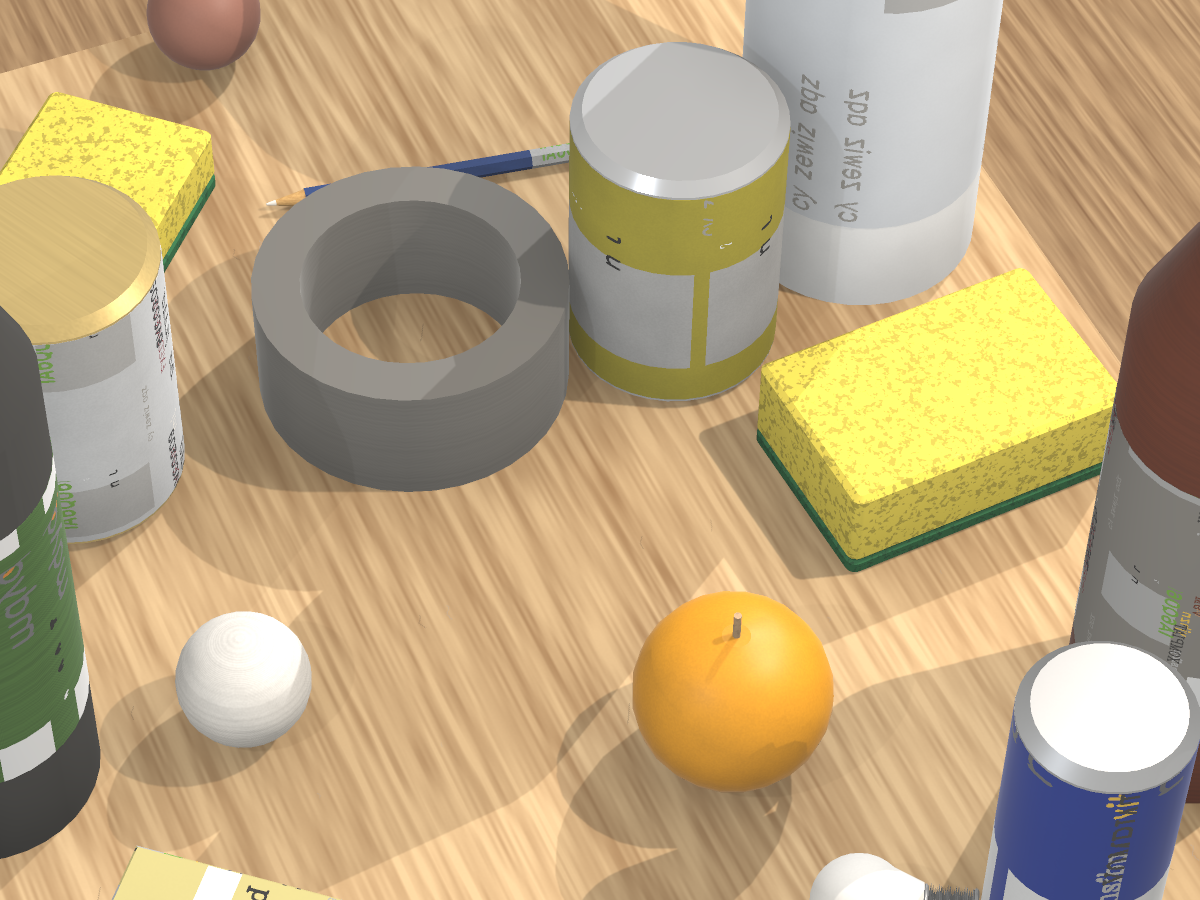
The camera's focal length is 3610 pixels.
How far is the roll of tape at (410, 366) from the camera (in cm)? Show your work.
True size ≈ 11.9 cm
Edge pixels: (410, 167), (410, 491)
Apparent size = 491 - 167 = 324 px
Depth = focal length · true size / apparent size = 3610 · 11.9 / 324 = 132.6 cm
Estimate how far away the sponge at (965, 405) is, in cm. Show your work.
True size ≈ 11.4 cm
Edge pixels: (784, 478), (1093, 355)
Apparent size = √((1093 - 784)² + (478 - 355)²) = 333 px
Depth = focal length · true size / apparent size = 3610 · 11.4 / 333 = 123.6 cm
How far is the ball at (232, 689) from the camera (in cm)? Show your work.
True size ≈ 4.3 cm
Edge pixels: (195, 727), (291, 631)
Apparent size = √((291 - 195)² + (727 - 631)²) = 136 px
Depth = focal length · true size / apparent size = 3610 · 4.3 / 136 = 114.1 cm
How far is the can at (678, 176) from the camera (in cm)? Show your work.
True size ≈ 12.6 cm
Edge pixels: (677, 400), (680, 42)
Apparent size = √((680 - 677)² + (400 - 42)²) = 358 px
Depth = focal length · true size / apparent size = 3610 · 12.6 / 358 = 127.1 cm
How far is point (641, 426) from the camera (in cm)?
126.2
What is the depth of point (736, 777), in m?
1.133
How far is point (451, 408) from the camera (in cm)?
121.2
